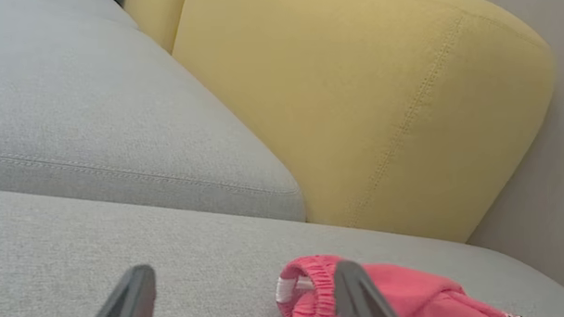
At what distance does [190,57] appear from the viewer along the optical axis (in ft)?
4.668

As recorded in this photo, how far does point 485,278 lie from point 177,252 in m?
0.381

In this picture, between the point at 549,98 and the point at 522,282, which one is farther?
the point at 549,98

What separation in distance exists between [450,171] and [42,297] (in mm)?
634

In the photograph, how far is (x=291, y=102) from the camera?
35.21 inches

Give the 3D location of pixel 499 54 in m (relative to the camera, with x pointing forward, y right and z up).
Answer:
(0.690, 0.301, 0.142)

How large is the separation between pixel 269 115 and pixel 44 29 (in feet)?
1.660

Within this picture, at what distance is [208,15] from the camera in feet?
4.452

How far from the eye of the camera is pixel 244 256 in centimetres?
37.3

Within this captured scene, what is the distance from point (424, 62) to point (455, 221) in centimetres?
29.1

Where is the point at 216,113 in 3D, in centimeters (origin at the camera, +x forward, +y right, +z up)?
(88.9, -12.6, 8.4)

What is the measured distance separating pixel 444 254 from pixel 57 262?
1.531 feet

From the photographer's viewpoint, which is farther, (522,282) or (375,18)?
(375,18)

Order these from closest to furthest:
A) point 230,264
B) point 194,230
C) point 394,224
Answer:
point 230,264
point 194,230
point 394,224

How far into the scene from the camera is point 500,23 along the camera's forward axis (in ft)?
2.279

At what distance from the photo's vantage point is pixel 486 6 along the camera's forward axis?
0.709 meters

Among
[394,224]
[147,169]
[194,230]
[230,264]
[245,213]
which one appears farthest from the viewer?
[394,224]

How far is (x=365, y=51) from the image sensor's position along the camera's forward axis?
75.5 centimetres

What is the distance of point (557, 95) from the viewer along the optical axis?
32.59 inches

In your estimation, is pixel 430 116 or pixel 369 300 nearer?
pixel 369 300

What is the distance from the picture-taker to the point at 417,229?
76.3 cm

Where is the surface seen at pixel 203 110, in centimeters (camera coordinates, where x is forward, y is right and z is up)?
(84.1, -14.3, 8.5)

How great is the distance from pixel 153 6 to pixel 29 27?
34.74 inches
